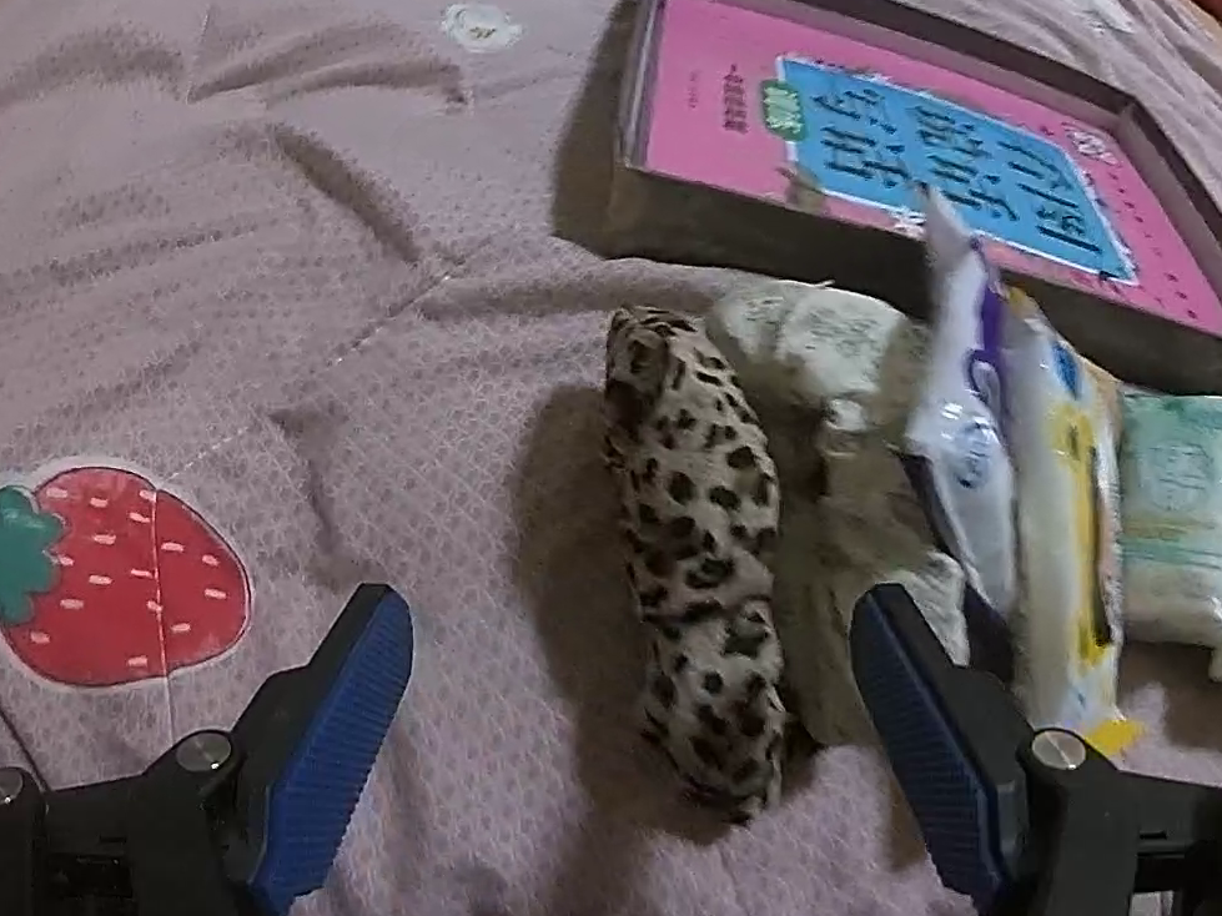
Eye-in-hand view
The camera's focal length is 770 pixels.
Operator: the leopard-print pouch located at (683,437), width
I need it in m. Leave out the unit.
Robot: 0.028
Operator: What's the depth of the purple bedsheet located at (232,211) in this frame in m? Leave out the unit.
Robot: 0.203
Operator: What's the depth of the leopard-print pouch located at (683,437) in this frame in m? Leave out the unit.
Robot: 0.140
